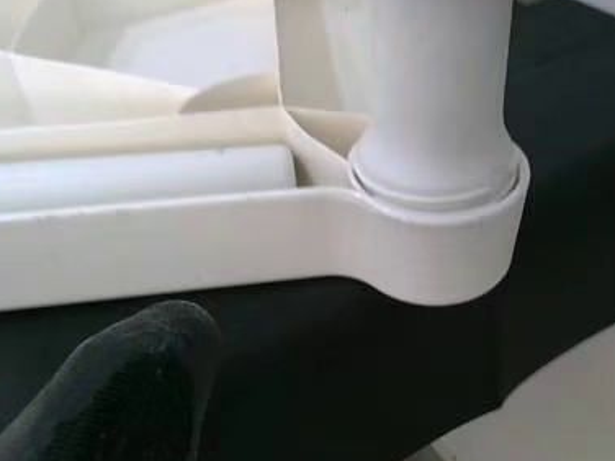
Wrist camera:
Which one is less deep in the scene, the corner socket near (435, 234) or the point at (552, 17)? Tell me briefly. The corner socket near (435, 234) is the nearer one.
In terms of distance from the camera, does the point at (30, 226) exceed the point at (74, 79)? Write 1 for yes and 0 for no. 0
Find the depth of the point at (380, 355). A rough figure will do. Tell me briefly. The camera is 10 in from the point at (380, 355).
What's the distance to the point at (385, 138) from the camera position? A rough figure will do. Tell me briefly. 8 in.
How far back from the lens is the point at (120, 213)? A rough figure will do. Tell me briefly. About 9 in.
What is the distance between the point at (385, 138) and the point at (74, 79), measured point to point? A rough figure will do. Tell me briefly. I'd say 6 in.
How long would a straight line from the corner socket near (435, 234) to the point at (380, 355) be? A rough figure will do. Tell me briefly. They're about 3 in apart.
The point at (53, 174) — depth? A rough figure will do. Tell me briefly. Maybe 9 in.
